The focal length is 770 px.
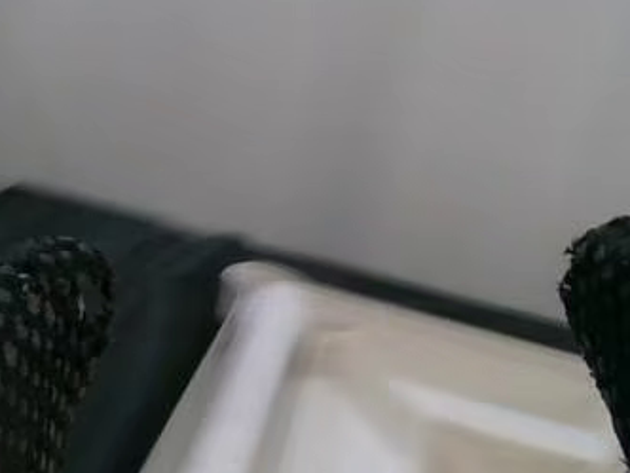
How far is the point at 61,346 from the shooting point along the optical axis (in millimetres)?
82

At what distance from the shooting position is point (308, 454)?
33.6 centimetres

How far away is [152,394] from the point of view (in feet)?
1.291

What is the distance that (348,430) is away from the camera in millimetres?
368

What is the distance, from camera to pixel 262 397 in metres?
0.362

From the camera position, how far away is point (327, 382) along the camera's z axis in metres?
0.409

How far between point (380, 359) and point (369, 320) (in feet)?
0.177

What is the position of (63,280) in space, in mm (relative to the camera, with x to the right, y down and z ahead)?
(-28, 5, 85)

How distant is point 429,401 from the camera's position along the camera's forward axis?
0.421 meters

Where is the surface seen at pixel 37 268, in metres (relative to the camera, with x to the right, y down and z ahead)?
(-0.030, 0.003, 0.081)

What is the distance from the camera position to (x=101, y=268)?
97 millimetres

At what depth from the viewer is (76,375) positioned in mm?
86

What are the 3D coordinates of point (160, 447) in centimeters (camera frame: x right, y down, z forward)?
(-6.9, 9.4, 33.8)
